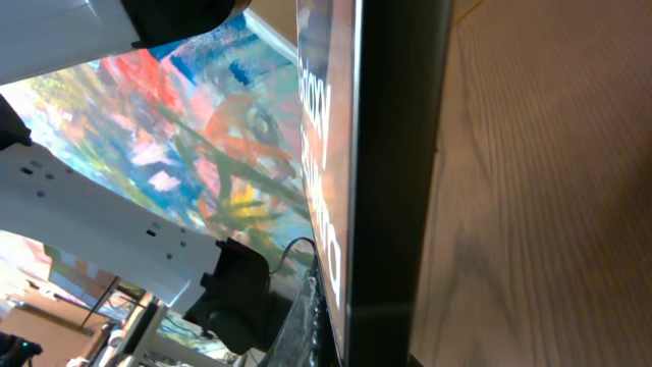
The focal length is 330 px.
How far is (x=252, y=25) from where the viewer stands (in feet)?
2.42

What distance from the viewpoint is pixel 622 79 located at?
0.906 feet

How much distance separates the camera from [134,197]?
139.3 cm

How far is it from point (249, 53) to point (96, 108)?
615 mm

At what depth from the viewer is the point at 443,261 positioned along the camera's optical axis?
32.1 centimetres

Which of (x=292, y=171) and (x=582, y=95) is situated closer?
(x=582, y=95)

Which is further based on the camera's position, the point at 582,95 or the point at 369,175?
the point at 582,95

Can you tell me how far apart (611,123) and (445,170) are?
164mm

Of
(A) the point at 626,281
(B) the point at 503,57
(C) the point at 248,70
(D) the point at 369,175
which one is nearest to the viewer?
(D) the point at 369,175

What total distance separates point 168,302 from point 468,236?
0.28 meters

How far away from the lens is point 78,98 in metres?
1.04

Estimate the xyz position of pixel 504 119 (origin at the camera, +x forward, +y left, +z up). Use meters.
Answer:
(0.365, -0.202, 0.069)

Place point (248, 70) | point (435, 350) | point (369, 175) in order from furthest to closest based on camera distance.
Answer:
point (248, 70), point (435, 350), point (369, 175)

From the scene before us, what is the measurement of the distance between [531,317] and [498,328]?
0.03 m

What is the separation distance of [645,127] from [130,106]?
114.5 centimetres

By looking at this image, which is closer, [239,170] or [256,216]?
[239,170]

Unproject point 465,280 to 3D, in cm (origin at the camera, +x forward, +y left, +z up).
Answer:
(29.0, -12.5, -8.7)

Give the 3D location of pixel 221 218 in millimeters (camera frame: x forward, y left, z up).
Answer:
(1362, 417, -151)

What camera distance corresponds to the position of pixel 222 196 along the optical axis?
1246 millimetres

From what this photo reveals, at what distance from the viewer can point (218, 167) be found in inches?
44.33

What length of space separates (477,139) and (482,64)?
150mm

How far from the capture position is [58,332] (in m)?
3.30

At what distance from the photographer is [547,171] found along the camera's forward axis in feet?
0.93
